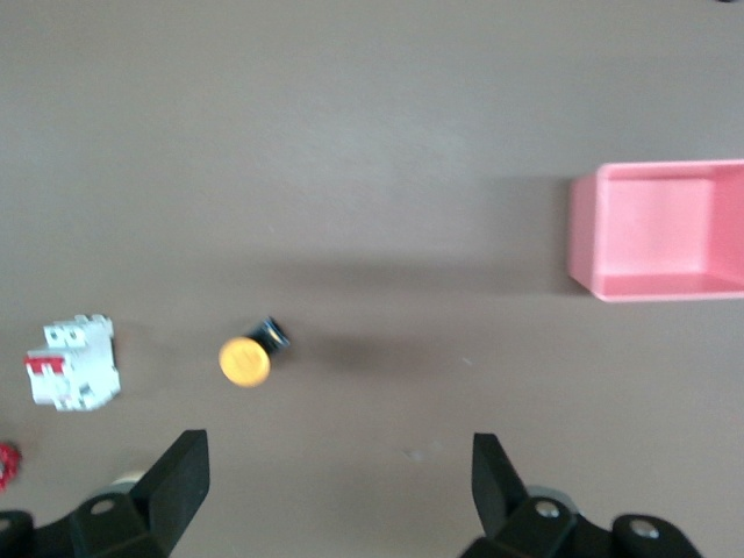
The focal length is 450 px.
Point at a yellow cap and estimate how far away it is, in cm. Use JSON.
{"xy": [244, 359], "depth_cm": 36.3}
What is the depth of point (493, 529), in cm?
11.8
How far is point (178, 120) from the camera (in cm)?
41.1
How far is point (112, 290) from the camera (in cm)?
43.6
